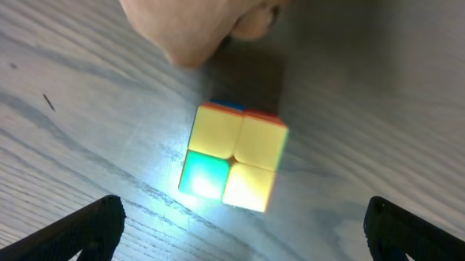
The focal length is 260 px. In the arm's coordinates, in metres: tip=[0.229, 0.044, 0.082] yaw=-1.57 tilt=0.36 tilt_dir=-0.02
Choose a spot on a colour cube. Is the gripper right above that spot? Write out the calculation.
Colour cube: at (239, 135)
Where the gripper would land: (238, 175)
Error right in the picture ≈ 0.001 m
Error up in the picture ≈ 0.022 m
Picture right, in the arm's axes = (cos(yaw), sin(yaw)) = (cos(-1.57), sin(-1.57)) = (0.001, -1.000)
Picture up, in the arm's axes = (-sin(yaw), cos(yaw)) = (1.000, 0.001)
Move = error right × picture right + error up × picture up = 0.001 × (0.001, -1.000) + 0.022 × (1.000, 0.001) = (0.022, -0.001) m
New position = tip + move = (0.229, 0.044) + (0.022, -0.001) = (0.251, 0.043) m
Length of the move = √(0.022² + (-0.001)²) = 0.022 m
Lined up (within 0.02 m)? 0.022 ≥ 0.02, so no
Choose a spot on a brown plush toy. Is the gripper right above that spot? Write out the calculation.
Brown plush toy: at (185, 11)
Where the gripper would land: (238, 175)
Error right in the picture ≈ -0.023 m
Error up in the picture ≈ 0.079 m
Picture right, in the arm's axes = (cos(yaw), sin(yaw)) = (cos(-1.57), sin(-1.57)) = (0.001, -1.000)
Picture up, in the arm's axes = (-sin(yaw), cos(yaw)) = (1.000, 0.001)
Move = error right × picture right + error up × picture up = -0.023 × (0.001, -1.000) + 0.079 × (1.000, 0.001) = (0.079, 0.023) m
New position = tip + move = (0.229, 0.044) + (0.079, 0.023) = (0.308, 0.067) m
Length of the move = √(0.079² + 0.023²) = 0.082 m
Lined up (within 0.02 m)? 0.082 ≥ 0.02, so no
